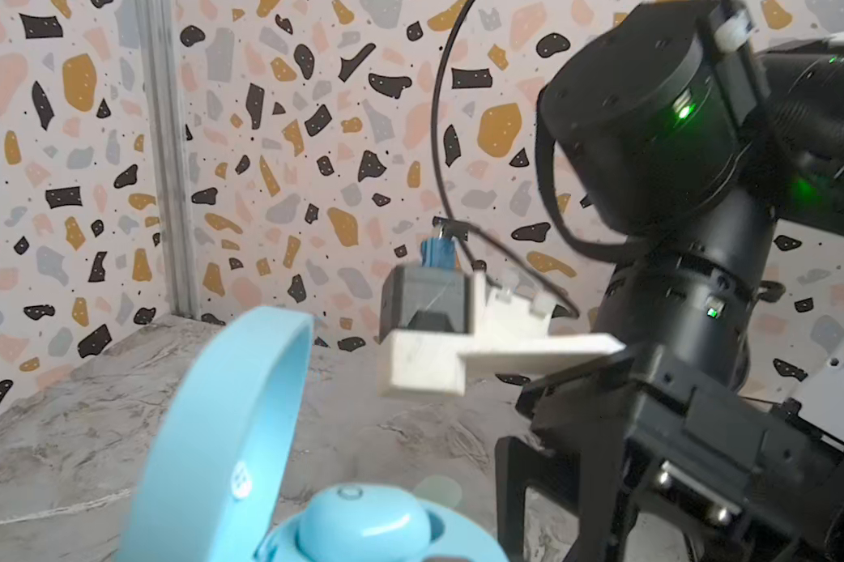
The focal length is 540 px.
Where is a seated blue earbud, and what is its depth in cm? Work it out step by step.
Location: (365, 529)
Edge pixels: (298, 530), (430, 530)
Size in pixels = 430 - 298 = 132 px
Physical size: about 2.0 cm
Depth = focal length * physical size / size in pixels = 540 * 2.0 / 132 = 8.2 cm
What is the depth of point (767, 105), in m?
0.212
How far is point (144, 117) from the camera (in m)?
0.780
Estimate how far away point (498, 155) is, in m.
0.702
